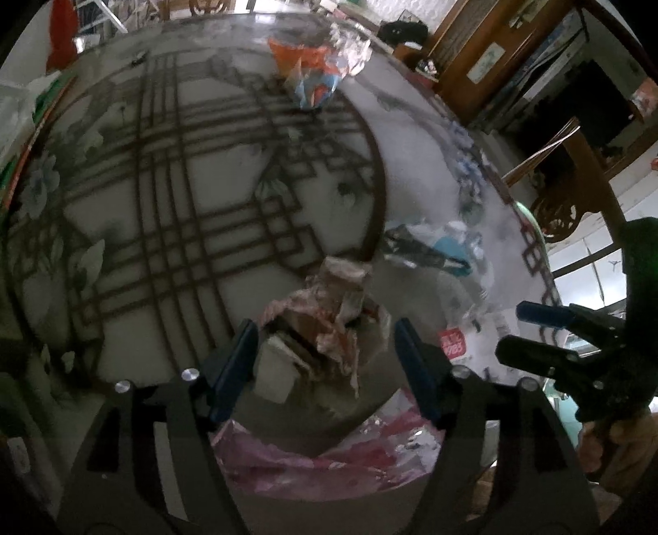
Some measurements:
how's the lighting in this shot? pretty dim, with brighter spots in the background
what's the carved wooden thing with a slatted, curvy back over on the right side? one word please chair
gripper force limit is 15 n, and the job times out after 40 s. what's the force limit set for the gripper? 15 n
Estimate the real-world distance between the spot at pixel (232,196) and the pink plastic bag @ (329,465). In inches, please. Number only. 7.3
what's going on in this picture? a gripper is reaching over a round patterned table scattered with crumpled wrappers and plastic bags, with another gripper off to the right.
